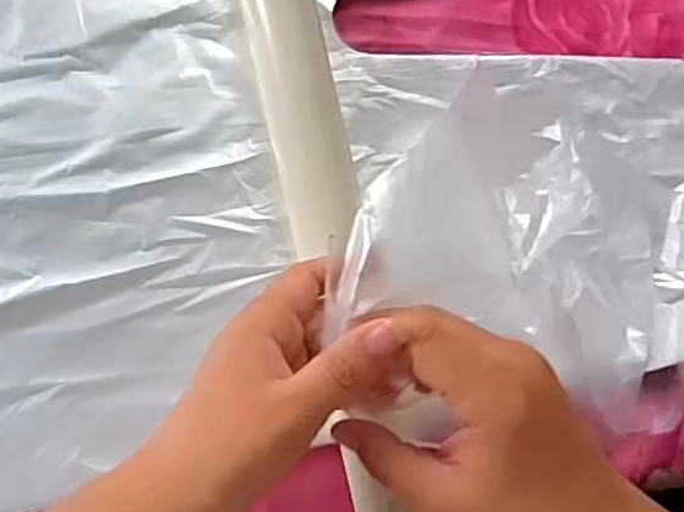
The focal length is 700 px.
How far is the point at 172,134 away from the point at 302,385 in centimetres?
19.1

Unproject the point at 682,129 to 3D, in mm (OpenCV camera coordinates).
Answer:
(198, -73, 411)

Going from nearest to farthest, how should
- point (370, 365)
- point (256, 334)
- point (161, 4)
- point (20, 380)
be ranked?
point (370, 365), point (256, 334), point (20, 380), point (161, 4)

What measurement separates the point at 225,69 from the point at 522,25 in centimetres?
17.4

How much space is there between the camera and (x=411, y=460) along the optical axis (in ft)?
0.846

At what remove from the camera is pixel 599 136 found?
40.2 cm

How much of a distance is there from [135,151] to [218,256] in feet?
0.231

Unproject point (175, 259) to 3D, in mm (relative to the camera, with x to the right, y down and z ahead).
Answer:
(-89, 2, 371)

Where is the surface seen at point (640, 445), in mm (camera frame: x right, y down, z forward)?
(168, 108, 386)

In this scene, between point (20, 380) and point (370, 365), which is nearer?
point (370, 365)

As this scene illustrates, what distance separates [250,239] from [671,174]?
0.244m

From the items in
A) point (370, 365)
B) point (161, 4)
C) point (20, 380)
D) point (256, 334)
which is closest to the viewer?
point (370, 365)

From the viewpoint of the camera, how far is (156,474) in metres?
0.245

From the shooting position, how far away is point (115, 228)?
369mm

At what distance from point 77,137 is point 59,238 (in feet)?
0.177

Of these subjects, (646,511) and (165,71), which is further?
(165,71)

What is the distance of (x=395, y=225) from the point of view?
1.022ft

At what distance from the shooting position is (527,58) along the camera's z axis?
1.324ft

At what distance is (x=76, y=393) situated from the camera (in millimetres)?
354

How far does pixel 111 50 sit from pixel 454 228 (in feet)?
0.688

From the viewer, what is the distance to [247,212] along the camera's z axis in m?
0.380

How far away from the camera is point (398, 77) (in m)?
0.396

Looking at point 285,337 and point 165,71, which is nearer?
point 285,337
